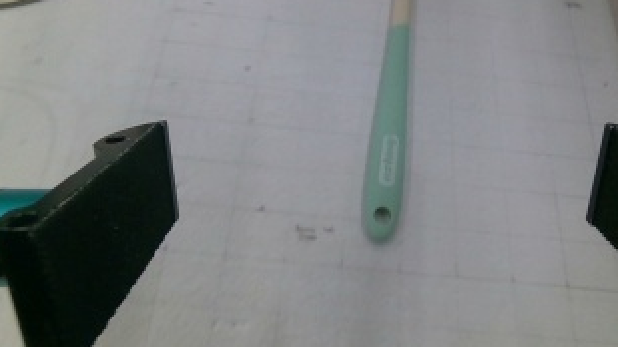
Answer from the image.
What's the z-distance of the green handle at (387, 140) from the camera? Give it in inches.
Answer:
About 7.8 in.
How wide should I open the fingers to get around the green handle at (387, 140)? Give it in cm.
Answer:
About 1.6 cm.
